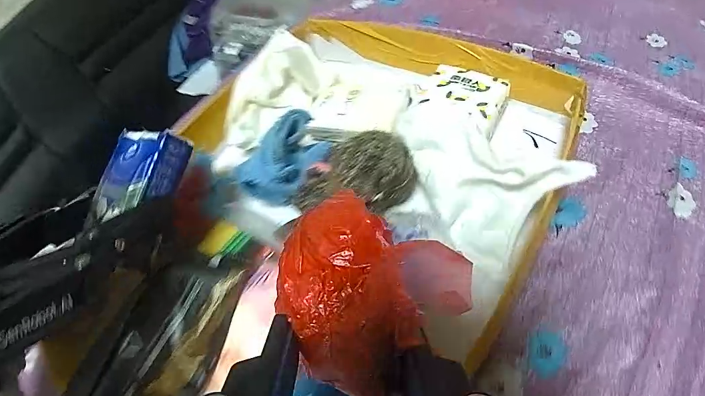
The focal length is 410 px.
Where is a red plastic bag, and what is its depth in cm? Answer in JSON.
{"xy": [344, 301], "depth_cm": 11.2}
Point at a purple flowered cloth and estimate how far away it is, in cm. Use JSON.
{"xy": [693, 281], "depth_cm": 16.2}
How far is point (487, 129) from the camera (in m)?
0.228
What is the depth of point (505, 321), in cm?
18.3
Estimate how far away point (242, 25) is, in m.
0.889
